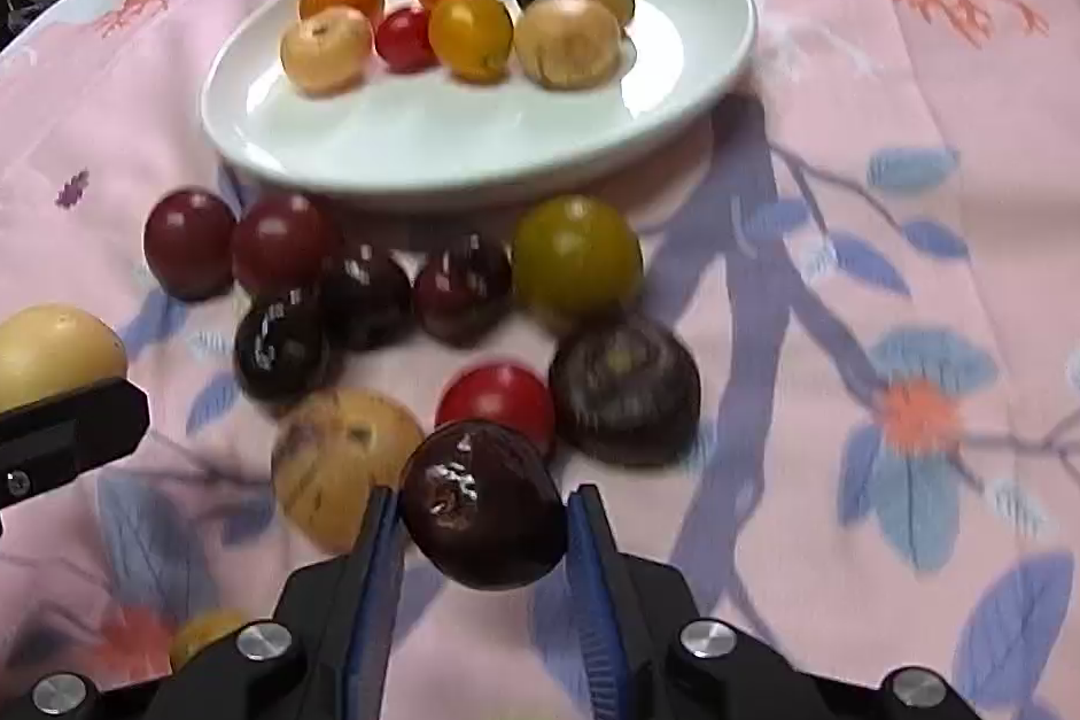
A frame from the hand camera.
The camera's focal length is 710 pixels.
What does the dark flat fruit at (x=624, y=387) measure across? Report lengths in centimeters. -> Approximately 3.9cm.
I'd like to know which is nearer the camera: the tomato at (x=495, y=400) or the cloth at (x=1015, y=222). -> The tomato.
What is the true 3D distance from the dark flat fruit at (x=624, y=387) to the yellow fruit at (x=45, y=358)? Report lengths in centimeters. -> Approximately 14.2cm.
i need the depth for the tan fruit at (x=343, y=463)
Report lengths in centimeters. -> Approximately 16.5cm.
